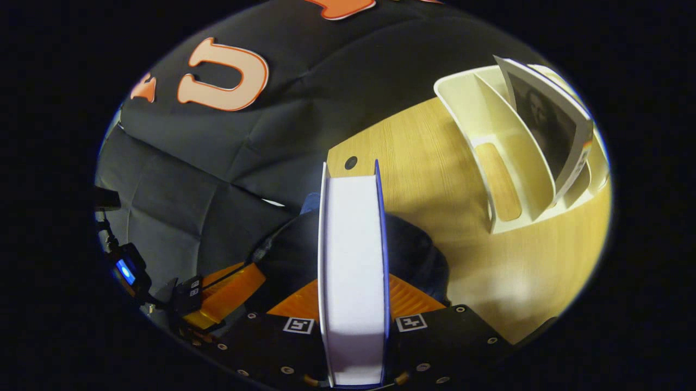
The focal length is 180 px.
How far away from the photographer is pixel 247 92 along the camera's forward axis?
0.992ft

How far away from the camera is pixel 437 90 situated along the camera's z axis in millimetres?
181

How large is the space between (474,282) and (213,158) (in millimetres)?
811

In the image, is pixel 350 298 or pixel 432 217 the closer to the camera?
pixel 350 298

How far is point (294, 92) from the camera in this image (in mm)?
352

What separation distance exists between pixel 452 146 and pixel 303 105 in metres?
0.406

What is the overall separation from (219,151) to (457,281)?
758mm

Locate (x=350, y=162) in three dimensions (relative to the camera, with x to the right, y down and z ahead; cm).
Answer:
(0.7, -14.0, 56.0)

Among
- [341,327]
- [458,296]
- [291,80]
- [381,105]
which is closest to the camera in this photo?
[341,327]

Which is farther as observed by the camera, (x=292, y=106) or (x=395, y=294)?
(x=292, y=106)

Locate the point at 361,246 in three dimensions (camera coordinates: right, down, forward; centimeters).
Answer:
(0.8, 3.3, 10.5)

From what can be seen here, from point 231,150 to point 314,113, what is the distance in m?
0.305

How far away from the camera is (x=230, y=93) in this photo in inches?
11.23

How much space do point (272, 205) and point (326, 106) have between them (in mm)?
519

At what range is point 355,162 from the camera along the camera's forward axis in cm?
54.8

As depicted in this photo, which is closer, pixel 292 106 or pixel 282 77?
pixel 282 77

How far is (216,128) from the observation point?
0.371 m

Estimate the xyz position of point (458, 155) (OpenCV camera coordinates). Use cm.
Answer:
(25.1, -11.7, 33.0)

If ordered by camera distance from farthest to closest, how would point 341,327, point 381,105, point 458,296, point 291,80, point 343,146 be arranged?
point 343,146 > point 381,105 > point 291,80 > point 458,296 > point 341,327

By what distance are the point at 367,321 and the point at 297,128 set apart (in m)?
0.549

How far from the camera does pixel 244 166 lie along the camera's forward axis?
0.530m

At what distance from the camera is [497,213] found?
22.7 centimetres

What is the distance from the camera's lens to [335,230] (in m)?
0.112
